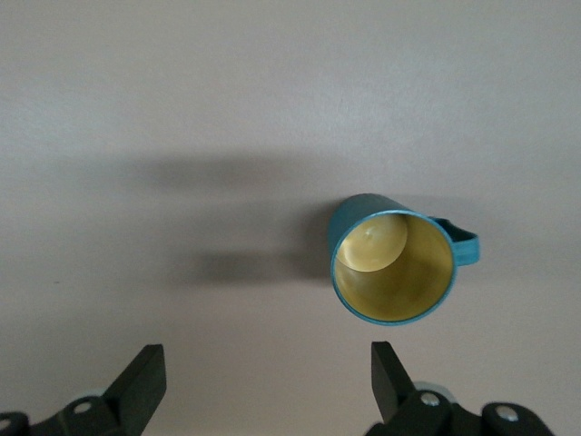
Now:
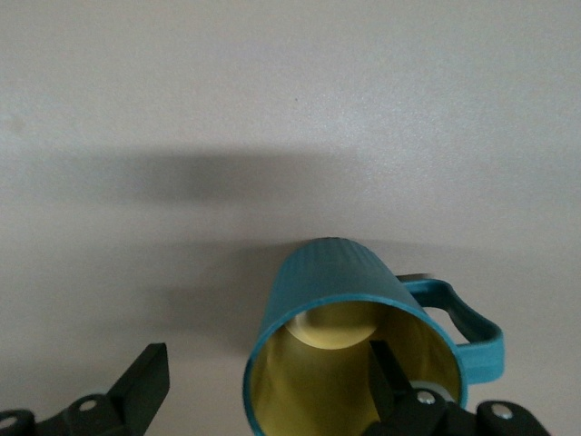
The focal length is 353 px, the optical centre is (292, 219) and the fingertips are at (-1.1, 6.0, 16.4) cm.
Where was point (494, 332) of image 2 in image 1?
[473, 236]
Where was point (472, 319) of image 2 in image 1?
[460, 232]
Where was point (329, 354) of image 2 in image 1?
[373, 275]
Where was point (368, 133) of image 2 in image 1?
[390, 121]
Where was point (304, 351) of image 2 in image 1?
[357, 276]
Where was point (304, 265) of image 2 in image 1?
[343, 213]
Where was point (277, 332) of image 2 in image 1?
[337, 263]
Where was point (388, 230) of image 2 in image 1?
[404, 187]
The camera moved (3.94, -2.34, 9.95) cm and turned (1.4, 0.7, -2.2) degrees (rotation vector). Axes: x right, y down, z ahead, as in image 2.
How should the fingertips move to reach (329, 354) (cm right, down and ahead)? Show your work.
Match in image 1: (373, 275)
Lens distortion: small
With the camera's turn undone = (373, 275) rotated by (-1.4, -0.7, 2.2) degrees = (366, 287)
Disparity in y = 287 - 354 = -67 px
Pixels from centre = 287 - 219 = 68 px
Depth = (focal length * move down - pixels from centre * move ahead) / disparity = (353 * (-2.34) - 68 * 9.95) / (-67) = (-826.02 - 676.6) / (-67) = -1502.62 / (-67) = 22.4 cm
Right of the camera = (x - centre x) * depth / focal length = (329 - 292) * 22.4 / 353 = 2.3 cm
Down from the camera = (y - centre y) * depth / focal length = (354 - 219) * 22.4 / 353 = 8.6 cm
From the fingertips = (right, down, depth) - fingertips = (2.3, 8.6, 22.4) - (-1.1, 6.0, 16.4) = (3.4, 2.6, 6.0) cm
Would the fingertips close on that exact spot? no
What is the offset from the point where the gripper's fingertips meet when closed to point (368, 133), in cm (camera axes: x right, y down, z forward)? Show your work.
Match in image 1: (390, 121)
Lens distortion: small, but the parallax is too slight for a reliable depth
Estimated depth ≈ 20.1 cm
Right of the camera = (x - centre x) * depth / focal length = (368 - 292) * 20.1 / 353 = 4.3 cm
Down from the camera = (y - centre y) * depth / focal length = (133 - 219) * 20.1 / 353 = -4.9 cm
From the fingertips = (right, down, depth) - fingertips = (4.3, -4.9, 20.1) - (-1.1, 6.0, 16.4) = (5.4, -10.9, 3.7) cm
Would the fingertips close on that exact spot? no
